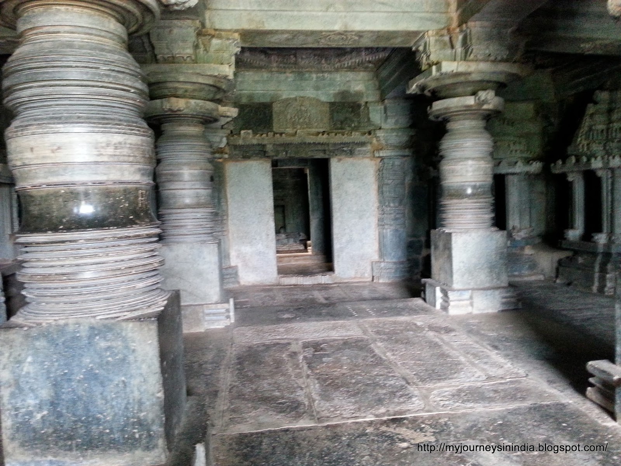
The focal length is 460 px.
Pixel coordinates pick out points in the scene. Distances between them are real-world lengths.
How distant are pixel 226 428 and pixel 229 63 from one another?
3630mm

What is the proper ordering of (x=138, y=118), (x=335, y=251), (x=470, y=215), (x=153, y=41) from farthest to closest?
(x=335, y=251) > (x=470, y=215) > (x=153, y=41) > (x=138, y=118)

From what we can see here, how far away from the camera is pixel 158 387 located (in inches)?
86.3

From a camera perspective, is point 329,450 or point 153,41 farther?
point 153,41

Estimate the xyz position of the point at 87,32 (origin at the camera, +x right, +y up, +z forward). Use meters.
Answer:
(-1.13, 1.01, 2.31)

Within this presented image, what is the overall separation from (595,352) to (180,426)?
142 inches

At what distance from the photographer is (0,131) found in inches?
181

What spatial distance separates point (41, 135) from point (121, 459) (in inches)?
62.7

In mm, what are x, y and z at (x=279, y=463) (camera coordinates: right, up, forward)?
(-172, -1281, 2553)

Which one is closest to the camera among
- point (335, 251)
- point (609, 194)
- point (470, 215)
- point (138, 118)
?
point (138, 118)

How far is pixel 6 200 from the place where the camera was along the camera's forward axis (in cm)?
457

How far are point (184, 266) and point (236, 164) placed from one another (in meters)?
3.38

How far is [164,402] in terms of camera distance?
2215 mm

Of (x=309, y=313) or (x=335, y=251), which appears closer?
(x=309, y=313)

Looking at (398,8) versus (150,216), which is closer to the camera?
(150,216)

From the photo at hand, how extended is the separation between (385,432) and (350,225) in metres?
5.87

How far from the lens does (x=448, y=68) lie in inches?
199

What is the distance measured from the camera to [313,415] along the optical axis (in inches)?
121

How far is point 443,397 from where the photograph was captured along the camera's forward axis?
3266mm

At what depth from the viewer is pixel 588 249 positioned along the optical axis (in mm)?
6988

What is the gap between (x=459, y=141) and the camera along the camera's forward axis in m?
5.57

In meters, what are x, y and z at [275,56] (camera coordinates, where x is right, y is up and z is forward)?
(-0.55, 2.76, 7.16)

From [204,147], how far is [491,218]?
12.1 ft
